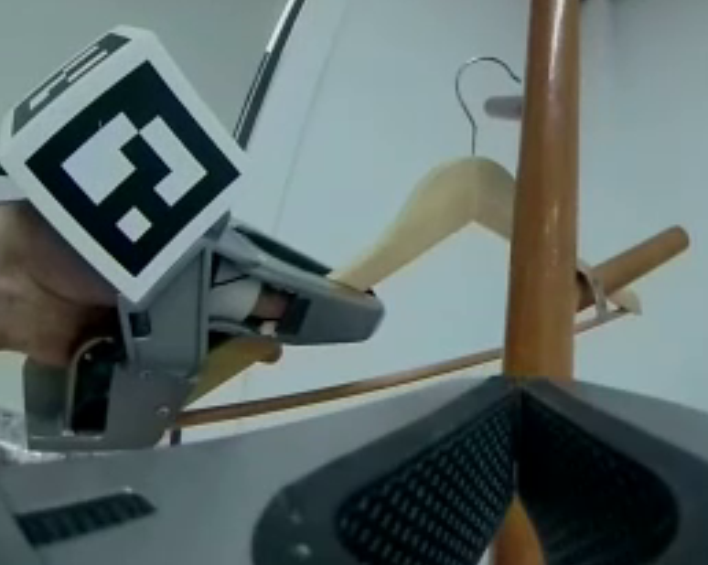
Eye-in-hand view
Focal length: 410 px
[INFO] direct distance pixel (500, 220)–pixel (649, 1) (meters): 1.597
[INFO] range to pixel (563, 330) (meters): 0.167
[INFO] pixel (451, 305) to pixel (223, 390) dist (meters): 0.562
